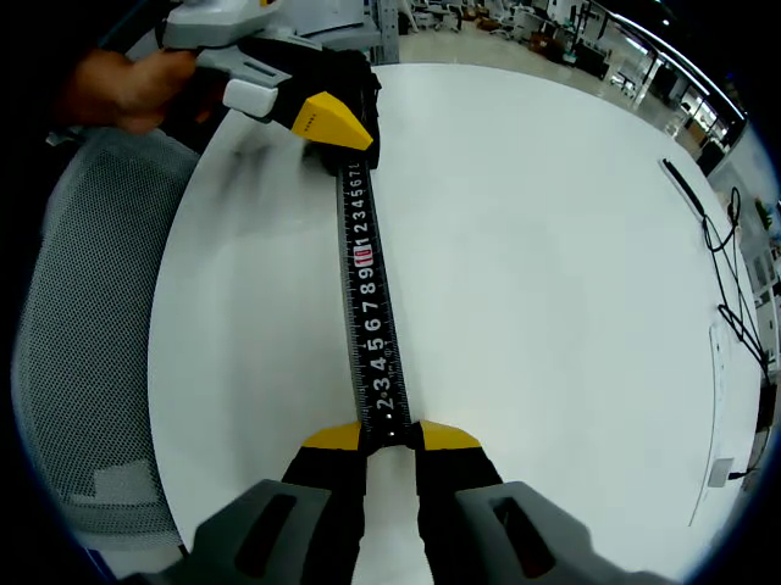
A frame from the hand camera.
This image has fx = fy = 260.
Q: How wide does the black tape measure at <375, 360> measure in inches? Answer in JSON.
A: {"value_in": 0.9}
